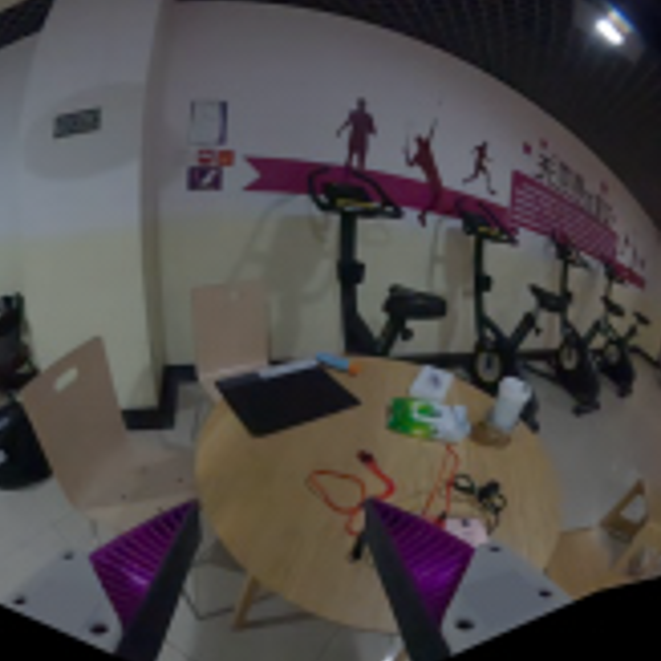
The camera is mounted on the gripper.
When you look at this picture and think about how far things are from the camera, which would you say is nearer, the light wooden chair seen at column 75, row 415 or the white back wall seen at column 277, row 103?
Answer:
The closer one is the light wooden chair.
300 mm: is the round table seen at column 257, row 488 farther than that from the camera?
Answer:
Yes
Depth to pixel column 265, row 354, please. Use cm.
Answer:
I'd say 184 cm.
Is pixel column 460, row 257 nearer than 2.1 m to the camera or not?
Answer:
No
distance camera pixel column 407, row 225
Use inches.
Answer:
Close to 96 in.
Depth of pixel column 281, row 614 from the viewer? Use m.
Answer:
0.93 m.
